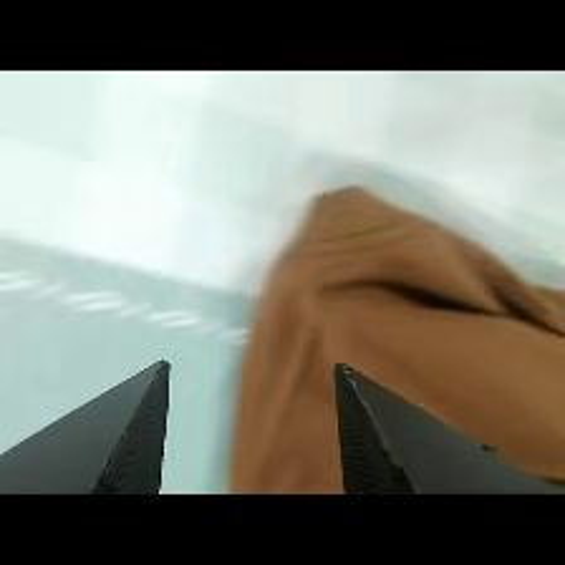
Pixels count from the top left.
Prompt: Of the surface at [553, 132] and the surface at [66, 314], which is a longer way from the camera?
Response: surface at [553, 132]

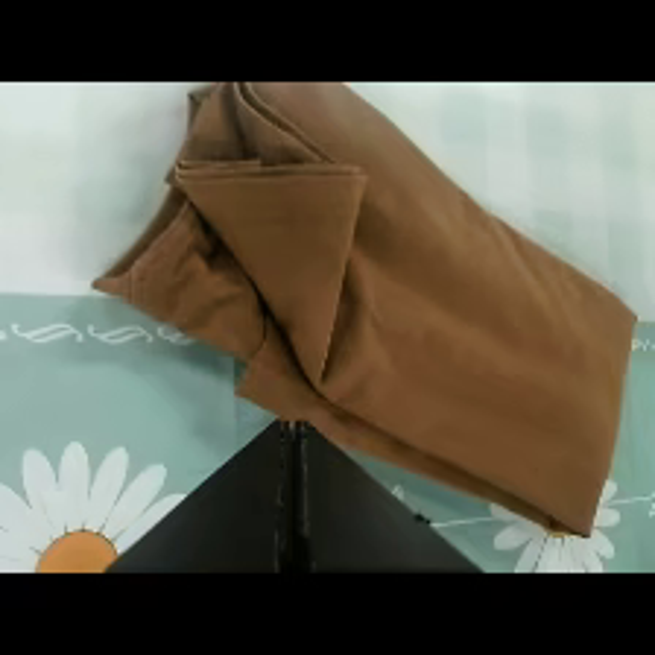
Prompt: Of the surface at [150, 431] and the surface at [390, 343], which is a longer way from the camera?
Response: surface at [390, 343]

